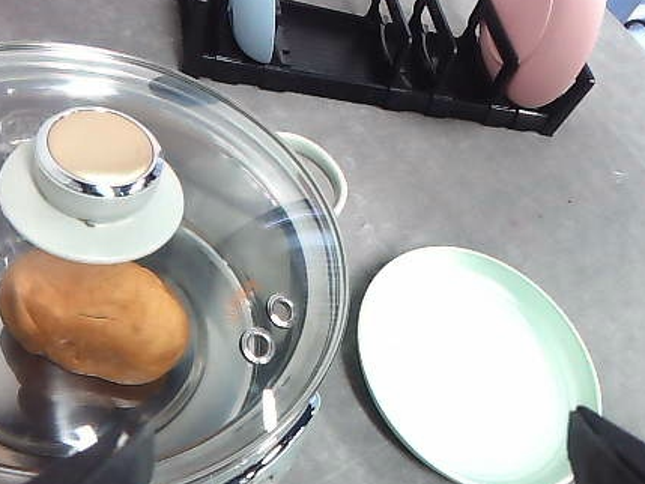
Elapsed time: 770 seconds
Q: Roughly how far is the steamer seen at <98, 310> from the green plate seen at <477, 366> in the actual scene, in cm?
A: approximately 30.2 cm
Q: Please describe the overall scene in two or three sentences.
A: A large pot with a transparent lid stands on a grey surface, and a brown, potato-like object is visible beneath the lid. A pale green dish lies to the right of the pot. Behind them is a black rack holding pink and blue items, and dark gripper parts are visible at the lower edges.
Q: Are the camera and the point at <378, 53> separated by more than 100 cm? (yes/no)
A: no
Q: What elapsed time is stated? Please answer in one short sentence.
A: The stated elapsed time is 770 seconds.
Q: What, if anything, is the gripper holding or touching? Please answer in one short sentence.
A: The gripper does not appear to be holding or touching anything.
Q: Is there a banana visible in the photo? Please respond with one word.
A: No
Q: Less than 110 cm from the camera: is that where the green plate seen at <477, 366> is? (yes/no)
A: yes
